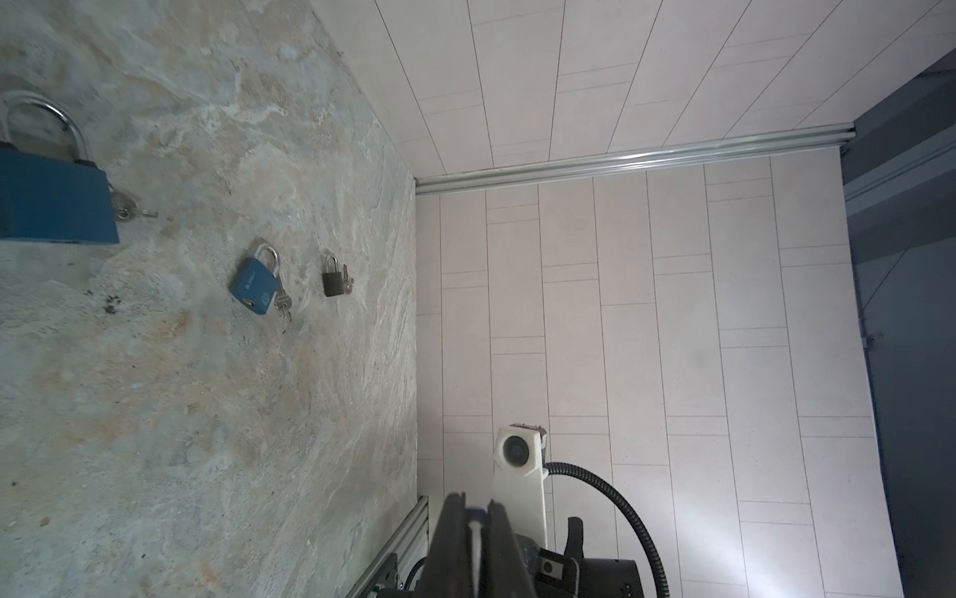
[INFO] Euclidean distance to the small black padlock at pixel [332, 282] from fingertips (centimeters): 38.5
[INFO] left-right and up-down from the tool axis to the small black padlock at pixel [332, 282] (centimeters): left: 16.1; down: 6.6
